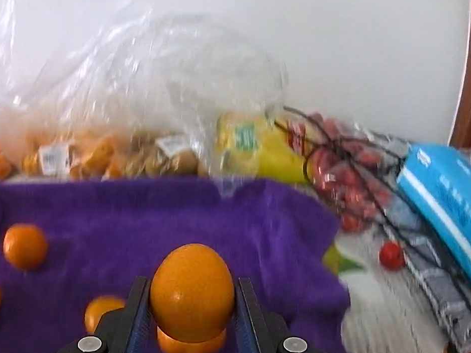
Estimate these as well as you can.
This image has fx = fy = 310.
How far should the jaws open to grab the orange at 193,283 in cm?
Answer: Approximately 2.9 cm.
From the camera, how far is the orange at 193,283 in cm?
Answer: Approximately 10.1 cm.
